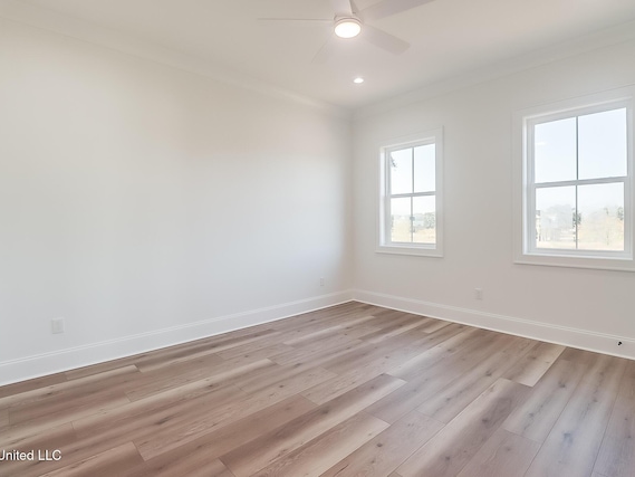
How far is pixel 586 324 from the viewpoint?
311cm

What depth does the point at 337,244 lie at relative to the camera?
494 centimetres

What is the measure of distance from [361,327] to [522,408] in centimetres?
186

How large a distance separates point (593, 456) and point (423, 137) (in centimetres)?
349

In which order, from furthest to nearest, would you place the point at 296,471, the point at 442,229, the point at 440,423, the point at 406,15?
the point at 442,229
the point at 406,15
the point at 440,423
the point at 296,471

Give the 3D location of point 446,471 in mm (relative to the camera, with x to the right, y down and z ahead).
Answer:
(615, 1107, 1604)

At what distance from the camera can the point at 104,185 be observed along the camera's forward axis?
2953 mm

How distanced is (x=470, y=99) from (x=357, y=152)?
5.55 feet

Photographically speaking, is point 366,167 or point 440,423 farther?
point 366,167

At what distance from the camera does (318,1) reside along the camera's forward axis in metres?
2.49

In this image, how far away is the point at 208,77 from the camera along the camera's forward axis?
3545mm

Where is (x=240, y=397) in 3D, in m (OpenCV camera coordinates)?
(-0.53, 1.08, 2.32)

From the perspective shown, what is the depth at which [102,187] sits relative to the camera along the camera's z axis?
9.65 ft

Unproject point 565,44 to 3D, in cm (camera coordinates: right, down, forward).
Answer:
(229, -179, 311)

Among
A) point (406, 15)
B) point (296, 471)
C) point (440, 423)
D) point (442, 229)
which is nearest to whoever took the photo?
point (296, 471)

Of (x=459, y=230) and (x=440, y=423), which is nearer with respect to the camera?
(x=440, y=423)

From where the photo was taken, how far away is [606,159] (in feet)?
9.97

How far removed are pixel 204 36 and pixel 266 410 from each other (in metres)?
3.06

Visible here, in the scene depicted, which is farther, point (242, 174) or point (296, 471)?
point (242, 174)

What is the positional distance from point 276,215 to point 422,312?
2214 millimetres

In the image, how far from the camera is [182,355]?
3.07 m

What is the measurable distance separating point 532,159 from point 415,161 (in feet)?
4.51

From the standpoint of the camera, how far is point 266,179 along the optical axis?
4.07m
